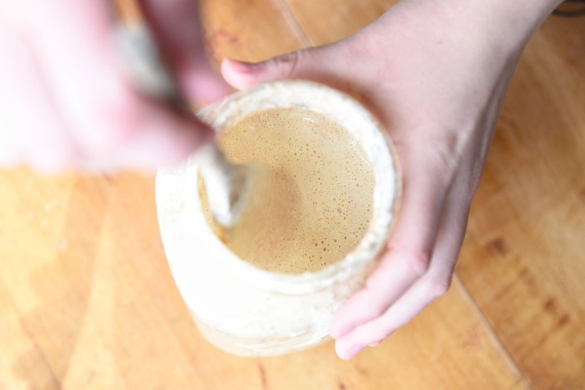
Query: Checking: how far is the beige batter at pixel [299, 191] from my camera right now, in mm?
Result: about 364 millimeters
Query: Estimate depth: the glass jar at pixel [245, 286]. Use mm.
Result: about 325 millimeters
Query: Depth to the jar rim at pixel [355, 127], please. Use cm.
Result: about 34.3 centimeters
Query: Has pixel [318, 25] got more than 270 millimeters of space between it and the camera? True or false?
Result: true
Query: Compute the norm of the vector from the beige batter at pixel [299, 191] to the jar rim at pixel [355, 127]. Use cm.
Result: about 4.4 centimeters
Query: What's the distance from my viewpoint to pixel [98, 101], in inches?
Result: about 8.9 inches
